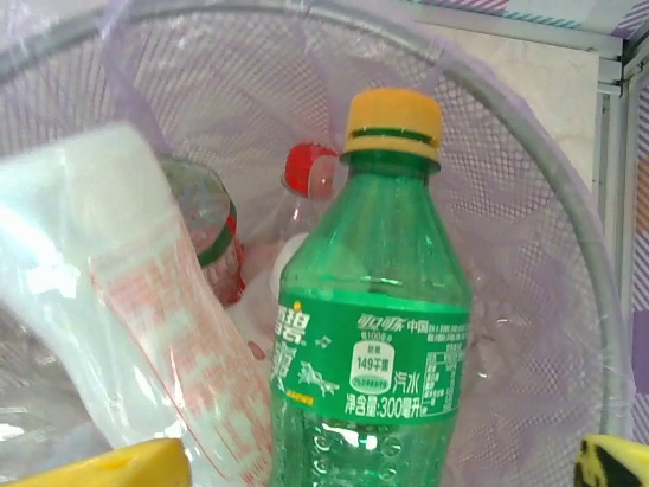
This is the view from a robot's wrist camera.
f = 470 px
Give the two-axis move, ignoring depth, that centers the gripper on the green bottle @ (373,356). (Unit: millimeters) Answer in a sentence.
The gripper is lined up with the green bottle @ (373,356) once it moves 2 mm to the left and 2 mm up.

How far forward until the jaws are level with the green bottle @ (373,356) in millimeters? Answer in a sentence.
The fingertips would draw even with the green bottle @ (373,356) after a forward move of 34 mm.

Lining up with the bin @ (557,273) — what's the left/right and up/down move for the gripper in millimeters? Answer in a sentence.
Pointing the fingers straight at the bin @ (557,273) calls for a shift of 67 mm to the right and 0 mm up.

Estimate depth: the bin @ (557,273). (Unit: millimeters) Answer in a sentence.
The bin @ (557,273) appears at a camera distance of 174 mm.

